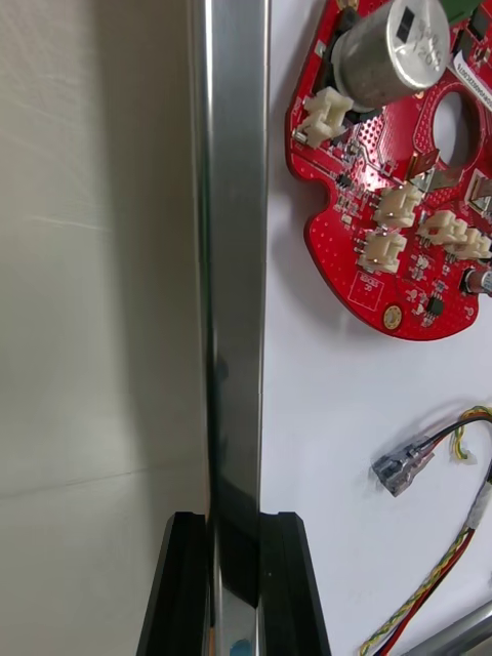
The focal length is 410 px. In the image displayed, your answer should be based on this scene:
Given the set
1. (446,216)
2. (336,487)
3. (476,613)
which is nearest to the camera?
(446,216)

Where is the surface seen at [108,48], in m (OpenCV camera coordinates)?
(-0.027, -0.058, 0.083)

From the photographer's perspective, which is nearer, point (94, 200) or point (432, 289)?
point (94, 200)

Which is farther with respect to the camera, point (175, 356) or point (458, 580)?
point (458, 580)

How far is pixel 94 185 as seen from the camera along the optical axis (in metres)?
0.090

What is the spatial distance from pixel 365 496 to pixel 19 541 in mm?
129

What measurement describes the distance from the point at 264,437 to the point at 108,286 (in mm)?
73

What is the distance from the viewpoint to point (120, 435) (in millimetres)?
115

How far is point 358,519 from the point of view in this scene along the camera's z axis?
0.568ft

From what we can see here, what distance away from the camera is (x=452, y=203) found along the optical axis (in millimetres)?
132

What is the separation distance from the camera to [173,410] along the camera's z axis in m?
0.118

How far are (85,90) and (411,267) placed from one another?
4.17 inches

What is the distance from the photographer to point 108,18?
8.1 centimetres

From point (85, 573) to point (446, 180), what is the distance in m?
0.169

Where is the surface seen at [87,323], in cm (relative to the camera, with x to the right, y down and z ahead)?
(-3.7, -0.1, 10.1)

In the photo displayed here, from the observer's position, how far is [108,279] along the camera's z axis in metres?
0.099

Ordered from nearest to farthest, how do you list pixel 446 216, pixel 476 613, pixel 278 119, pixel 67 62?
1. pixel 67 62
2. pixel 278 119
3. pixel 446 216
4. pixel 476 613

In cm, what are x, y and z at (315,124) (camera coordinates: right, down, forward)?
(1.9, -5.1, 10.0)

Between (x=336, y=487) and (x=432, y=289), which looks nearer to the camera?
(x=432, y=289)

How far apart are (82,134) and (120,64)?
17mm

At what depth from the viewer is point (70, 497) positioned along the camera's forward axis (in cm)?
11.6

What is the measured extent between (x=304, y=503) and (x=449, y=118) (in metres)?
0.144

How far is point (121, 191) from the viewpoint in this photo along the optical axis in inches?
3.66
